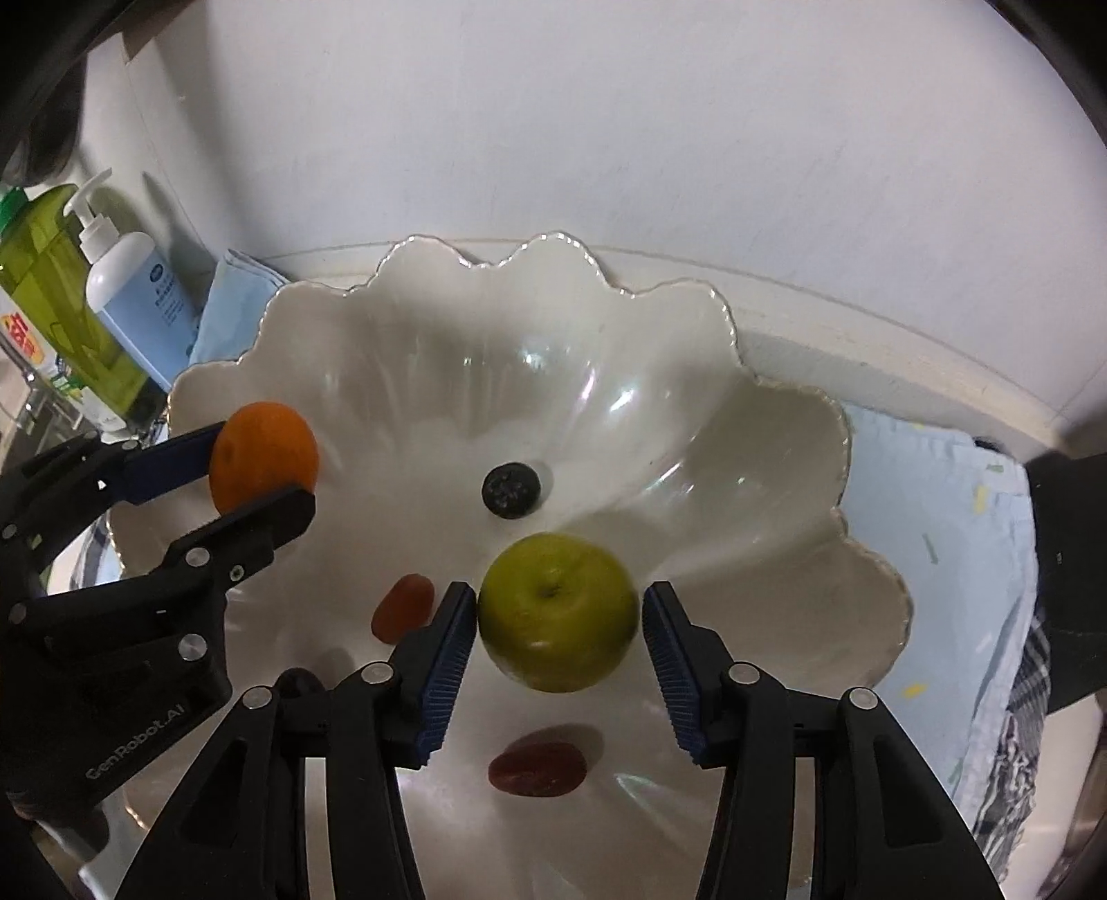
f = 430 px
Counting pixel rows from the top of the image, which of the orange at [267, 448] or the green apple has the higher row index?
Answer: The green apple.
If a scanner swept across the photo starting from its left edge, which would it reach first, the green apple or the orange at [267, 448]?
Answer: The orange.
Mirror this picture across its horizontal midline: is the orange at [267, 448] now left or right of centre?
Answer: Left.
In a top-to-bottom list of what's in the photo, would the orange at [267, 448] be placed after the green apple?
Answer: No.
